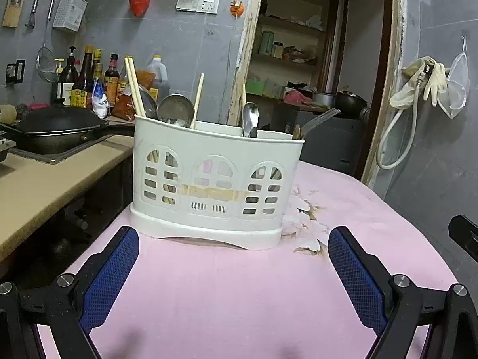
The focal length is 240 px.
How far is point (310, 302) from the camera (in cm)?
18.9
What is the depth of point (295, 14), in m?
2.002
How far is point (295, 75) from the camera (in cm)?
218.1
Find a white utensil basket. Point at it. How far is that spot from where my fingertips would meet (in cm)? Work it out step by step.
Where the fingertips would meet: pixel (230, 225), depth ≈ 13.1 cm
White utensil basket: pixel (208, 182), depth ≈ 23.8 cm
Forward = object depth - fingertip depth = 23.8 - 13.1 = 10.7 cm
Right of the fingertips ≈ -2.2 cm
Down from the fingertips ≈ -1.4 cm
Straight-line distance = sqrt(forward^2 + right^2 + down^2) = sqrt(10.7^2 + (-2.2)^2 + (-1.4)^2) = 11.0 cm
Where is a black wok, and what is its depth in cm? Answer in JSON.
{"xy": [54, 129], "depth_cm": 45.5}
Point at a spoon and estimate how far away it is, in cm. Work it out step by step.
Location: (175, 109)
Opposite edges: (159, 104), (194, 115)
Span in the image = sqrt((194 - 159)^2 + (115 - 104)^2) = 37 px
Real span ≈ 4.3 cm
Depth = focal length * real span / span in the image = 240 * 4.3 / 37 = 27.9 cm
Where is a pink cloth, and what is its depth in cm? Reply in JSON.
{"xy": [206, 326], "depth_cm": 15.2}
